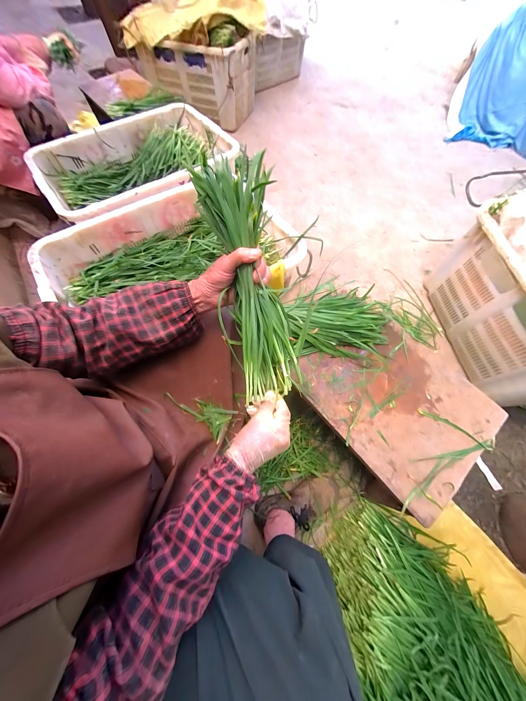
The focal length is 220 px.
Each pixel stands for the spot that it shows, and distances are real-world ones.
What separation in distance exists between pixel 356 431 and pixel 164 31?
1.95m

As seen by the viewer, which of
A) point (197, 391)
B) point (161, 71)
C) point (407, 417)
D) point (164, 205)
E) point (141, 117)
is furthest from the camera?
point (161, 71)

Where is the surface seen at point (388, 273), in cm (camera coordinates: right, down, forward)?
(61.6, -37.5, 108.5)

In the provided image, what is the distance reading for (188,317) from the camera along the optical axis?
38.4 centimetres

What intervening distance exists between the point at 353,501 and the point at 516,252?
89.7cm

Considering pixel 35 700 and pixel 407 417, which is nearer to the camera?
pixel 35 700

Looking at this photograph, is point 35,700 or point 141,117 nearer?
point 35,700

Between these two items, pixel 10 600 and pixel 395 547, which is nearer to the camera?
pixel 10 600

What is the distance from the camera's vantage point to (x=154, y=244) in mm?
753

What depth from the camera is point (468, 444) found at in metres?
0.52

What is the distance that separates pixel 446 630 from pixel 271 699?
0.51m

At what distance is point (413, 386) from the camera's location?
1.898 ft

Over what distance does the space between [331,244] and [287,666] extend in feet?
4.45

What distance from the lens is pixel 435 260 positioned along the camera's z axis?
110.1 centimetres

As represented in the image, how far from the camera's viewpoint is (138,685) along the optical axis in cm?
21.3

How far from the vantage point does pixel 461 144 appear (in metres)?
1.50

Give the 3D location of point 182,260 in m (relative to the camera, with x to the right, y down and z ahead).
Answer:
(-0.265, -0.294, 0.727)

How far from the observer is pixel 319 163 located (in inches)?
57.62

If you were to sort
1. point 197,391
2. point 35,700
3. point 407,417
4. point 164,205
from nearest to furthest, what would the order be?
point 35,700 < point 197,391 < point 407,417 < point 164,205

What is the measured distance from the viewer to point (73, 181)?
85.9 centimetres

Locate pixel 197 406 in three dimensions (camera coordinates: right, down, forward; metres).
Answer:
(-0.139, 0.119, 0.470)

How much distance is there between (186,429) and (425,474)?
0.53 meters

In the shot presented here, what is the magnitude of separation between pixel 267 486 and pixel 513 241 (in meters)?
1.04
